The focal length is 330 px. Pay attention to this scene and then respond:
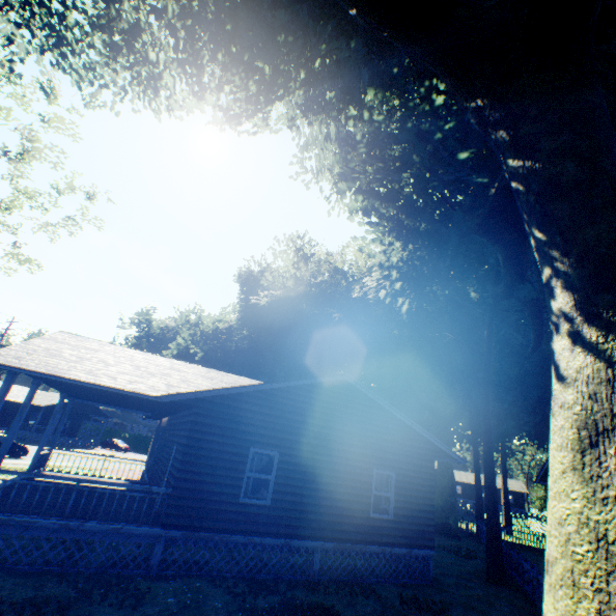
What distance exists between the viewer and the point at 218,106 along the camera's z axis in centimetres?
1388

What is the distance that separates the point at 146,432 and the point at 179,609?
8209cm

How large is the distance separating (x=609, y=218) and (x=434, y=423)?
994 inches

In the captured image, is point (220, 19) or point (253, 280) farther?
point (253, 280)

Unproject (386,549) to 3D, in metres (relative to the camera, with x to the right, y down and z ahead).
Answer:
(2.80, 8.68, 11.89)

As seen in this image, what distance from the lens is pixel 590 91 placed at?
7562 mm

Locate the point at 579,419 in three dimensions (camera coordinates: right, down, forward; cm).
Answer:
(466, 193, 571)

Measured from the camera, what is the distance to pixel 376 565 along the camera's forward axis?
1364cm

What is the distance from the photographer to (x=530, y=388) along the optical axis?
22.9 metres

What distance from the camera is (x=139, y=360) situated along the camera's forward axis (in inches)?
524

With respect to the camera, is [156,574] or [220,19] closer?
[156,574]

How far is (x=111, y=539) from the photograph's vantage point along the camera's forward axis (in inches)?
348

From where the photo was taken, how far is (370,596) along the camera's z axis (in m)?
10.1

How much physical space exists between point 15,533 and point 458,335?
22.3m

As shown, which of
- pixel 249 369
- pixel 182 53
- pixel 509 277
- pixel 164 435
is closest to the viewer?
pixel 182 53

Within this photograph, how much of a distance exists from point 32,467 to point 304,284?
21.5m

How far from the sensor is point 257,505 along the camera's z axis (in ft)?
34.7

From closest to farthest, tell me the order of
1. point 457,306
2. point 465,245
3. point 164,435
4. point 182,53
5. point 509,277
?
1. point 182,53
2. point 509,277
3. point 465,245
4. point 164,435
5. point 457,306

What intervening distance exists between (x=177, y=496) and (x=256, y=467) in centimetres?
1147

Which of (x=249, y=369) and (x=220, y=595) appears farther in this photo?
(x=249, y=369)

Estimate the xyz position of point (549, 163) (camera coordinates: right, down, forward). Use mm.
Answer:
(5366, -3215, 7413)

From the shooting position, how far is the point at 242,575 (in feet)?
32.4

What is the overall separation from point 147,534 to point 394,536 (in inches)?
337
